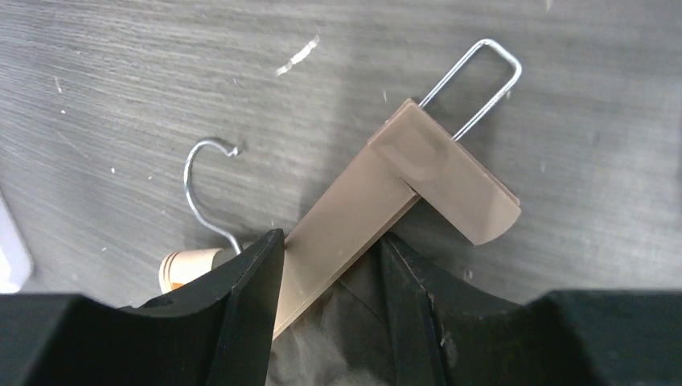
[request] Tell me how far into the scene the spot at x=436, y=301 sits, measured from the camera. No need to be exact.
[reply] About 7cm
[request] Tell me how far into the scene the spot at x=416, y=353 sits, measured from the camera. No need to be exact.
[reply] About 8cm
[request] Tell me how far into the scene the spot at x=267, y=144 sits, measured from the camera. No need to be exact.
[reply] About 17cm
